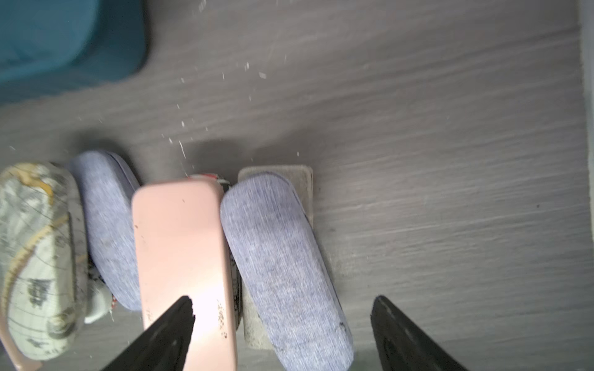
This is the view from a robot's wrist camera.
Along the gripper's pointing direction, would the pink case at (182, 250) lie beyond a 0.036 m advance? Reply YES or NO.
YES
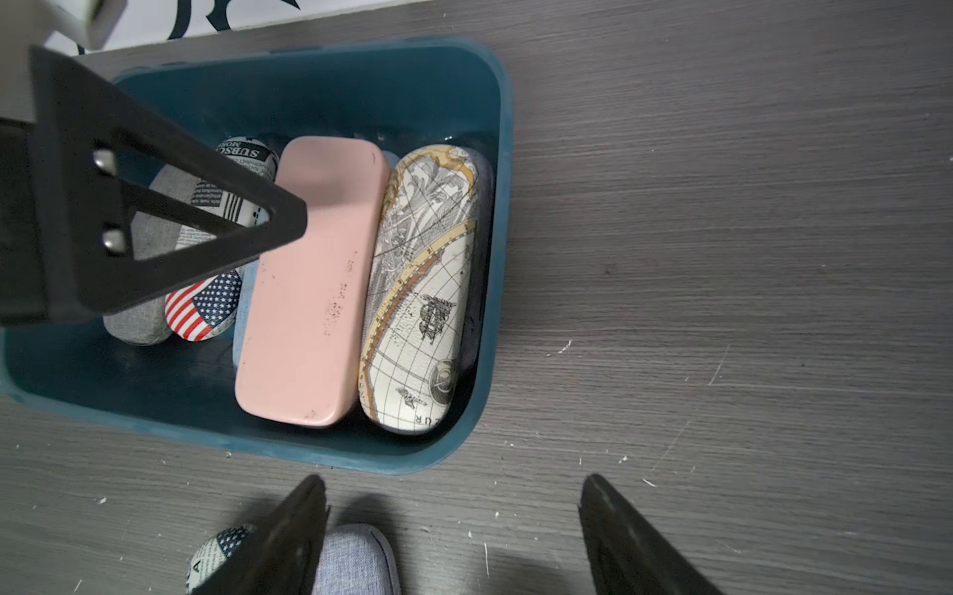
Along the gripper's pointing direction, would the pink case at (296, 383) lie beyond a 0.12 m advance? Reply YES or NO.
NO
